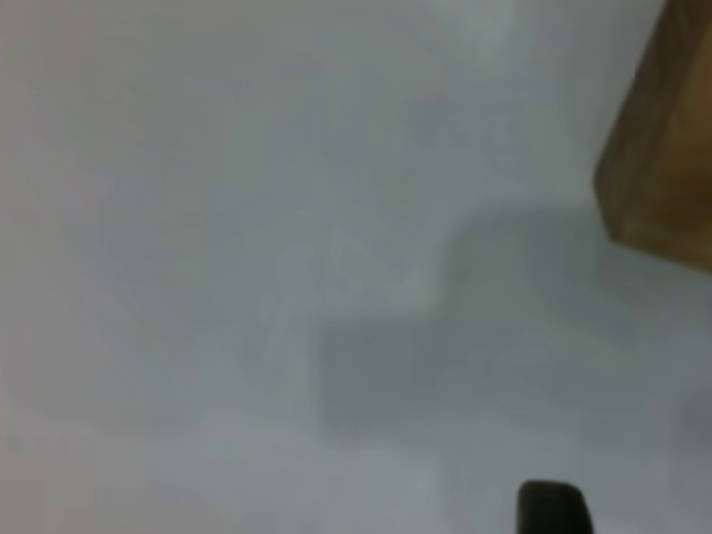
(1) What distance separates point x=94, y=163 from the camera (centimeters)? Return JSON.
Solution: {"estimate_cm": 16.8}
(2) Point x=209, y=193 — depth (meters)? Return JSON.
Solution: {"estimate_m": 0.167}
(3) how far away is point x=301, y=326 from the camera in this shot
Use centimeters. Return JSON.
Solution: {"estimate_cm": 17.2}
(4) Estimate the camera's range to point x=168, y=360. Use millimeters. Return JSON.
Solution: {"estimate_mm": 177}
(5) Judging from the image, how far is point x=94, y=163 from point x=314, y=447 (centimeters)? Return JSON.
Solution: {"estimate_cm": 6.0}
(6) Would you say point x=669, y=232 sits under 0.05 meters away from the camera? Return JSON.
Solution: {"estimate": false}
